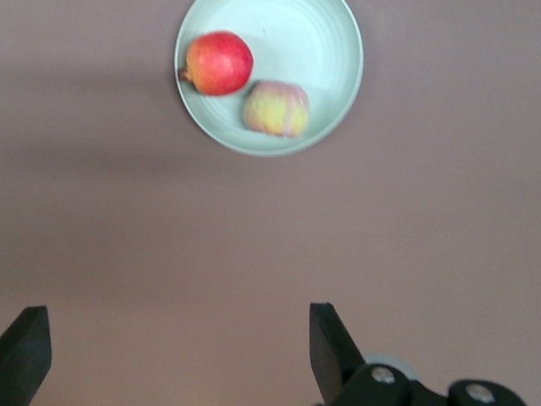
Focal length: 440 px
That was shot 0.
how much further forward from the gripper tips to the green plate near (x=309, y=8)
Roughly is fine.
around 39 centimetres
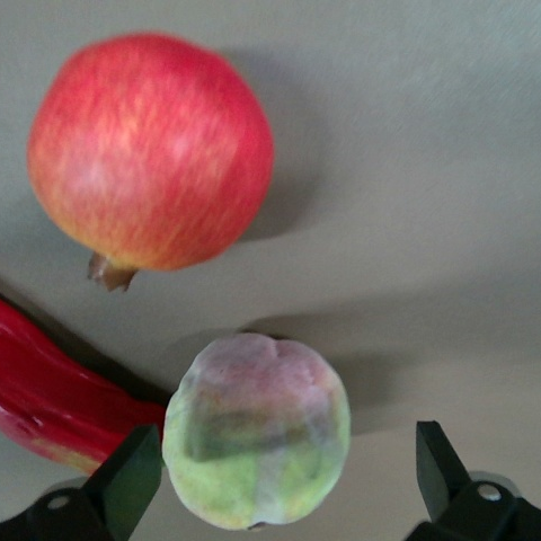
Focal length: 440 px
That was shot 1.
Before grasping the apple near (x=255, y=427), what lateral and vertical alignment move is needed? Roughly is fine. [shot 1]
1 centimetre left, 1 centimetre up
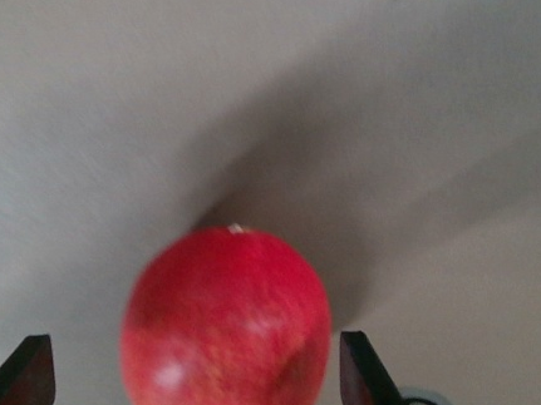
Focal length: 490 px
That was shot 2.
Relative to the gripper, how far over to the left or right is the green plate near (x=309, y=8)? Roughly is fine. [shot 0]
13 centimetres right
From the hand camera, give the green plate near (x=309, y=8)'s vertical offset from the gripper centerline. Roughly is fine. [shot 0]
19 centimetres up
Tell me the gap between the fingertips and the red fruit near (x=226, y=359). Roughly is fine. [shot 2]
around 3 centimetres
